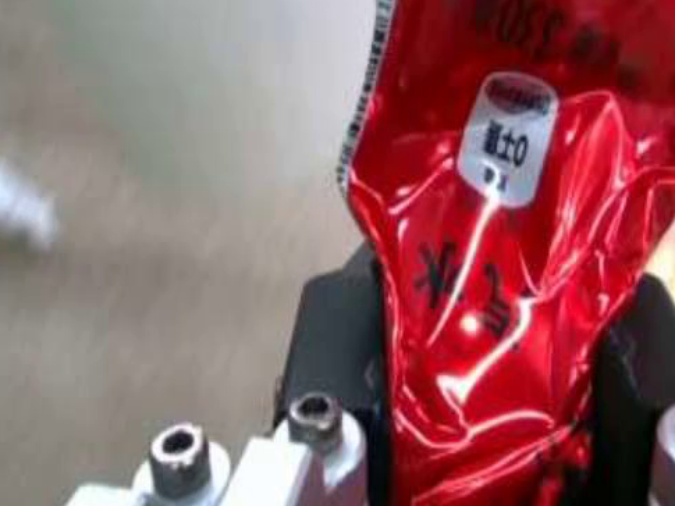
(1) In this picture, how far from the camera is the spot at (x=9, y=82)? Tell me briefly.
Solution: Around 0.726 m.
(2) Report the depth value at the spot at (x=171, y=232). Tell me briefly.
Solution: 0.626 m from the camera.
(3) how about the spot at (x=64, y=387), is it farther than 0.91 m from the camera
Yes or no?
Solution: No
(4) Looking at this photo, what's the depth of the spot at (x=17, y=191)? Tell me briefly.
Solution: Around 0.577 m.
(5) Measure how far the spot at (x=9, y=82) and the spot at (x=13, y=395) are from each other. Tell me briefly.
Solution: I get 0.354 m.
